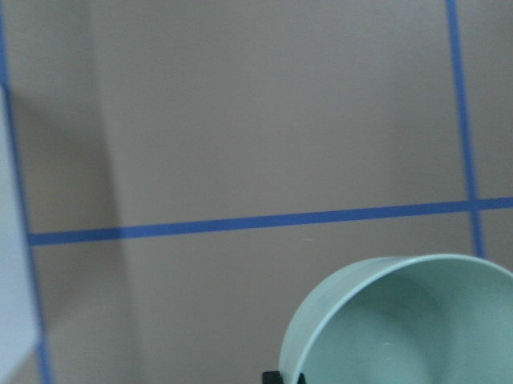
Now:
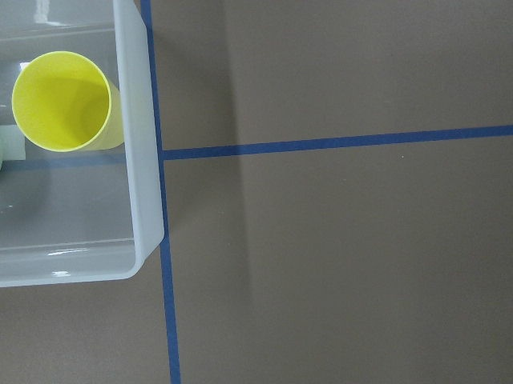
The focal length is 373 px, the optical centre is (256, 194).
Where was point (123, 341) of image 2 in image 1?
out of view
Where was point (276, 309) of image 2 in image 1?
out of view
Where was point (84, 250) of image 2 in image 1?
out of view
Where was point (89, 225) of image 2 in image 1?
out of view
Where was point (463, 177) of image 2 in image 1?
[333, 262]
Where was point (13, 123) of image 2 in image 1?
out of view
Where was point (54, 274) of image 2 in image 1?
out of view
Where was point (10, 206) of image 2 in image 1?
out of view
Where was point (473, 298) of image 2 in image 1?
out of view
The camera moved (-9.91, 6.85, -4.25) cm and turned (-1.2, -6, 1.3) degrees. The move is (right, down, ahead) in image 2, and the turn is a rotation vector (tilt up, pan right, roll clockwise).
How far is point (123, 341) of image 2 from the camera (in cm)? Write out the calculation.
Match in image 1: out of view, so can't triangulate
Estimated depth ≈ 37.0 cm
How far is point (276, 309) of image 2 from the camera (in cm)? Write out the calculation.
Match in image 1: out of view, so can't triangulate
Estimated depth ≈ 36.9 cm
